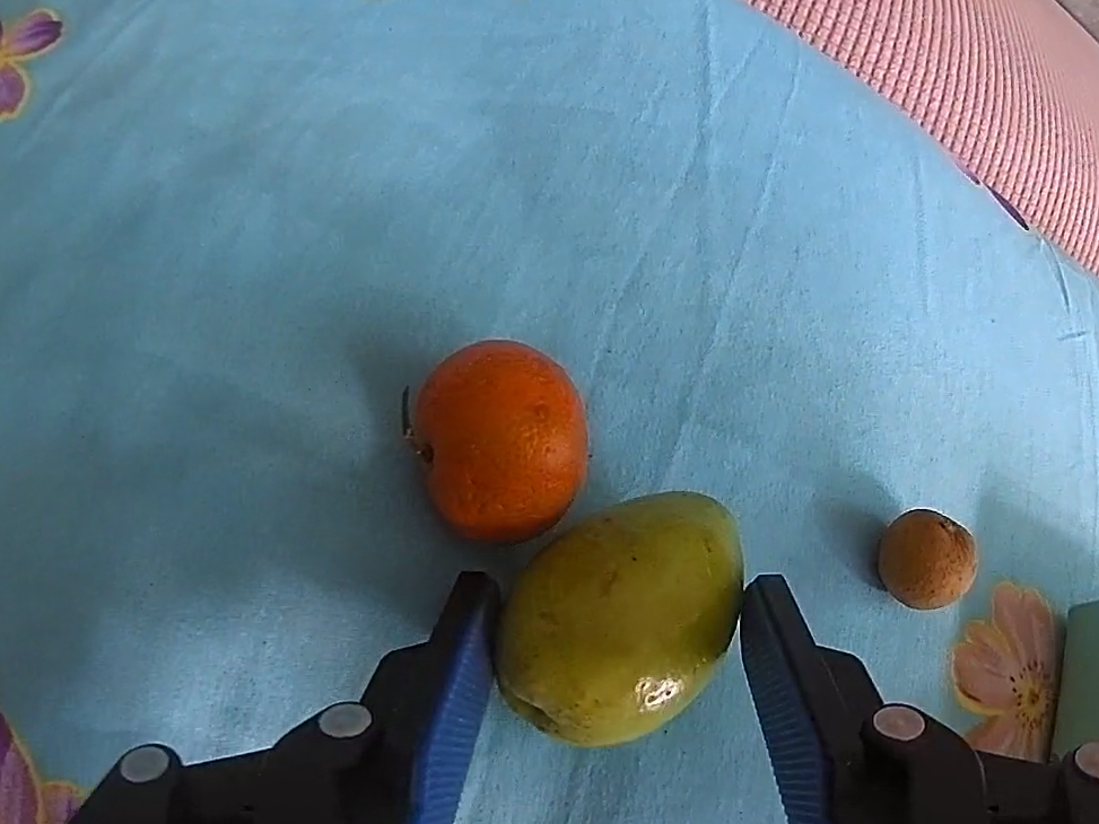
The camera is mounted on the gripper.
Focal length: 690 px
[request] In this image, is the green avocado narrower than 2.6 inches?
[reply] Yep
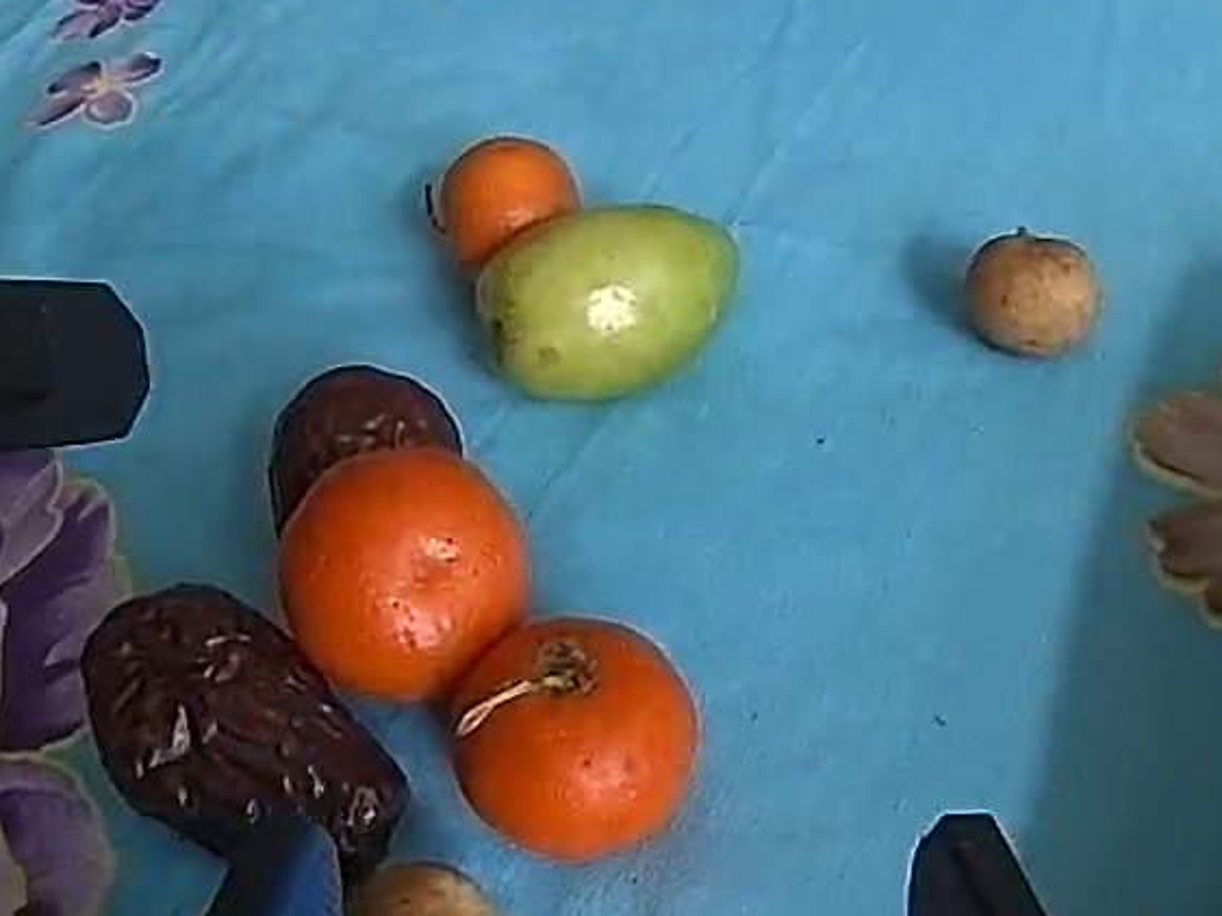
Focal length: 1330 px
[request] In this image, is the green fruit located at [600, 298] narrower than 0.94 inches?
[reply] Nope
